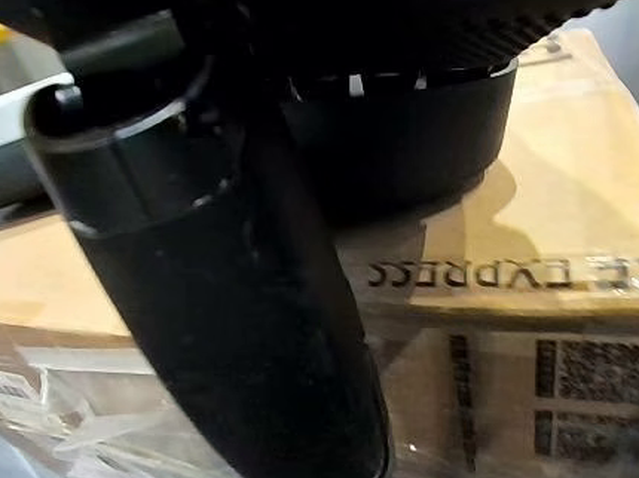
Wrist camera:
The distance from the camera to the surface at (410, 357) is 0.097 metres.
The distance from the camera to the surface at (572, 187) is 0.107 metres.
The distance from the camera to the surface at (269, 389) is 0.073 metres.
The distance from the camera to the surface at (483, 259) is 0.094 metres.
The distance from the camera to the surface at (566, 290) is 0.087 metres.
